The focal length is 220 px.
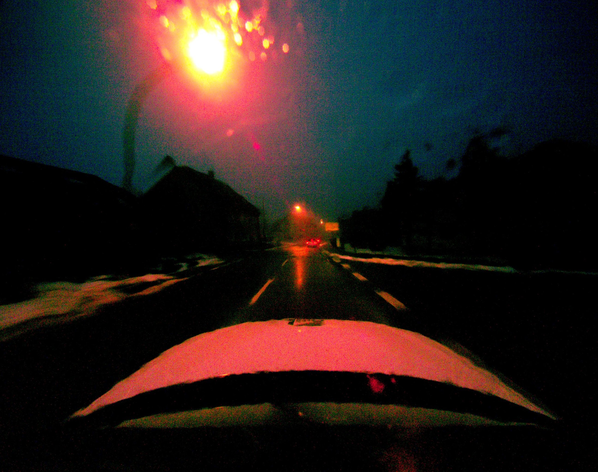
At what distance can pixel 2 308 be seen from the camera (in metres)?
4.75

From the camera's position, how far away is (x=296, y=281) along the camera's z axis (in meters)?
7.40

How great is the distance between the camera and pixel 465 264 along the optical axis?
1076 cm

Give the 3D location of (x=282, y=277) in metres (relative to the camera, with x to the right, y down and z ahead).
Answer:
(-0.74, 1.54, 8.09)

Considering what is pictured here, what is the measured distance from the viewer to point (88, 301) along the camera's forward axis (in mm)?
4772

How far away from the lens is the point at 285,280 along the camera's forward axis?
7.71 metres

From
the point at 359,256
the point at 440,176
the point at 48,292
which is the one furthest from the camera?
the point at 440,176

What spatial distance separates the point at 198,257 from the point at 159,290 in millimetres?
8232

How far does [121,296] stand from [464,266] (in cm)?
1290

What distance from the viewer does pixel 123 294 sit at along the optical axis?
5.17 metres

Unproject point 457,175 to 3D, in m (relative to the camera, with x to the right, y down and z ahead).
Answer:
(13.73, -5.20, 19.87)

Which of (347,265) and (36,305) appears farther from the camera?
(347,265)

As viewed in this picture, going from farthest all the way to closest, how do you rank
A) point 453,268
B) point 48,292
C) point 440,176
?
point 440,176 → point 453,268 → point 48,292

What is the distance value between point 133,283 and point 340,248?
19.5 meters

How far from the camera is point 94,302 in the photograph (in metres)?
4.78

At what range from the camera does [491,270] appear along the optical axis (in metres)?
9.99

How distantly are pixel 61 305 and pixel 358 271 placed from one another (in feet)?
28.2

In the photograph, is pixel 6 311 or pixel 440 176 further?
pixel 440 176

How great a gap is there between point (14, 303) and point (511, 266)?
1640 cm

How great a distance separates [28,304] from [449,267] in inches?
564

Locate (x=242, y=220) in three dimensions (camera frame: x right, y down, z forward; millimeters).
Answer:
(-8516, -1994, 31180)

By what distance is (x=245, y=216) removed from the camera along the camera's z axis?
3351 centimetres

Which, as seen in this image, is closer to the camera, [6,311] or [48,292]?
[6,311]
